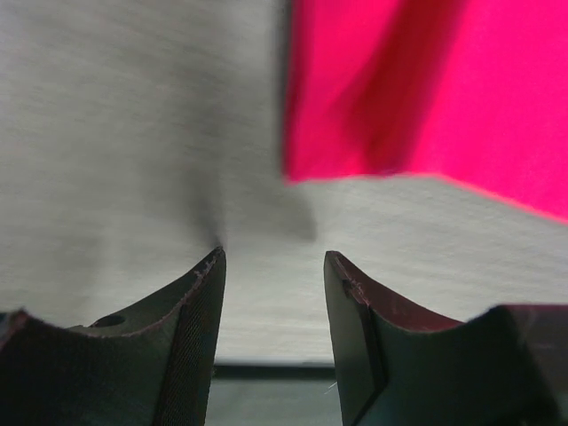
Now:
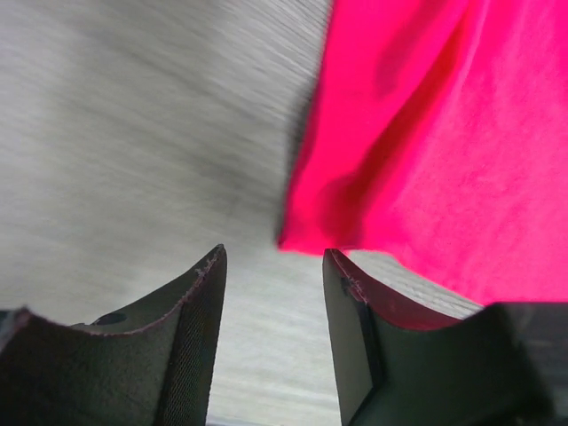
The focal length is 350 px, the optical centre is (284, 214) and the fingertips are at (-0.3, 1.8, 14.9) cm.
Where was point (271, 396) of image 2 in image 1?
[292, 332]
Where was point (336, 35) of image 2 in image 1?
out of view
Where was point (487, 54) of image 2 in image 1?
out of view
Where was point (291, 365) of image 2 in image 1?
[311, 299]
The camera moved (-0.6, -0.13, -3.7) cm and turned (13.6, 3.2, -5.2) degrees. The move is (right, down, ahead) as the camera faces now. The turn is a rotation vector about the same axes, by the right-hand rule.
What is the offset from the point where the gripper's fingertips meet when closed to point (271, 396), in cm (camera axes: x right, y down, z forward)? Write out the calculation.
Match in image 1: (292, 332)
Lens distortion: small
Corrected for the turn = (292, 332) rotated by (-13.6, -3.2, 5.2) degrees = (256, 434)
Shift in y = 434 - 396 = 38 px
Pixels from centre = 434 - 214 = 220 px
Depth = (focal length · move down - pixels from centre · move ahead) / shift = (350 · (-0.13) - 220 · (-3.7)) / 38 = (-45.5 - (-814)) / 38 = 768.5 / 38 = 20.2 cm
Right of the camera = (x - centre x) · depth / focal length = (271 - 284) · 20.2 / 350 = -0.8 cm
Down from the camera = (y - centre y) · depth / focal length = (396 - 214) · 20.2 / 350 = 10.5 cm
Offset = (right, down, depth) - fingertips = (-0.8, 10.5, 20.2) - (-0.3, 1.8, 14.9) = (-0.5, 8.7, 5.3) cm
Would closing now pinch that exact spot? no
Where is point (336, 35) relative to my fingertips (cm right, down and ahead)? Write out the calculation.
Match in image 1: out of view, so can't triangulate
Depth ≈ 15.0 cm
Right of the camera = (x - centre x) · depth / focal length = (336 - 284) · 15.0 / 350 = 2.2 cm
Down from the camera = (y - centre y) · depth / focal length = (35 - 214) · 15.0 / 350 = -7.7 cm
Offset = (right, down, depth) - fingertips = (2.2, -7.7, 15.0) - (-0.3, 1.8, 14.9) = (2.5, -9.5, 0.1) cm
Would closing now pinch that exact spot? no
